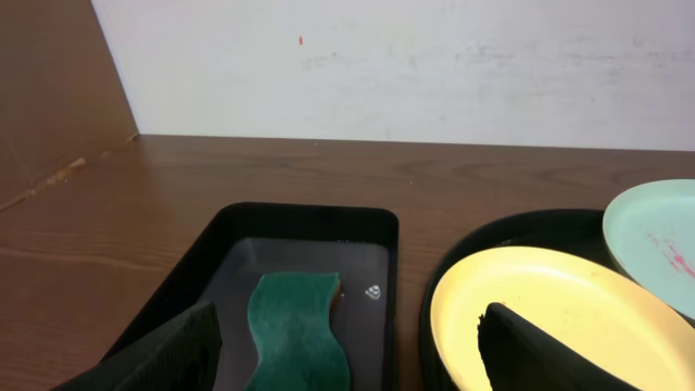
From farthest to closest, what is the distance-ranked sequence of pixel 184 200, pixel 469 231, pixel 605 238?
1. pixel 184 200
2. pixel 469 231
3. pixel 605 238

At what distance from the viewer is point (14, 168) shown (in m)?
0.48

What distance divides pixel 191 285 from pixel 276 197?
0.599ft

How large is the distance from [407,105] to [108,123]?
1.731 ft

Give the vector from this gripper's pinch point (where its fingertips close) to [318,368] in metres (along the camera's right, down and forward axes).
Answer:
(-0.020, 0.079, 0.135)

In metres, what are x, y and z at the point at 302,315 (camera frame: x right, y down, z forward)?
(-0.036, 0.090, 0.267)

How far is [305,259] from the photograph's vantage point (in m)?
0.36

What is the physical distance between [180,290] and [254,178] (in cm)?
24.7

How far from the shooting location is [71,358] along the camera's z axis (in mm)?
276

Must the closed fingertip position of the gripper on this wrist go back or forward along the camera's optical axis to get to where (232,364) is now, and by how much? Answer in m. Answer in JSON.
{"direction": "forward", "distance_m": 0.170}

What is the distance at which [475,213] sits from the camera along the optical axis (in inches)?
16.74

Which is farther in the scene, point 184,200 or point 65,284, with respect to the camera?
point 184,200

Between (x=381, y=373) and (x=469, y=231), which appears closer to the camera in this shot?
(x=381, y=373)

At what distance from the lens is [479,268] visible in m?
0.32

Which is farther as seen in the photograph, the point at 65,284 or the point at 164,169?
the point at 164,169

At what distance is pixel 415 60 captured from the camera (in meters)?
0.54

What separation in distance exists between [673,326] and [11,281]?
0.59 metres

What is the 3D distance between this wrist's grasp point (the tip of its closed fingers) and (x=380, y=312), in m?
0.22

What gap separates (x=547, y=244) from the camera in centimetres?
36.4

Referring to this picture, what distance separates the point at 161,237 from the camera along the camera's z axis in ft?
1.34

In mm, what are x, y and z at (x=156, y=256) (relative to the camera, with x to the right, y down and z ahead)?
(-208, 65, 378)

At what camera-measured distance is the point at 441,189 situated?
1.561 feet

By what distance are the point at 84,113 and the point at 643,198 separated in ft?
2.59

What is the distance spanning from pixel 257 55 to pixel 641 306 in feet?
1.90

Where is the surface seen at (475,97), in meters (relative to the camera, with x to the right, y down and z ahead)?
(0.197, -0.157, 0.555)

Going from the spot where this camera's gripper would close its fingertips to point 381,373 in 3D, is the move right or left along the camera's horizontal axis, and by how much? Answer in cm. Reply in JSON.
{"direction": "right", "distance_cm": 2.4}

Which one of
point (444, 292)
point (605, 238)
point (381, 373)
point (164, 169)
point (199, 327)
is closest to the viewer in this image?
point (199, 327)
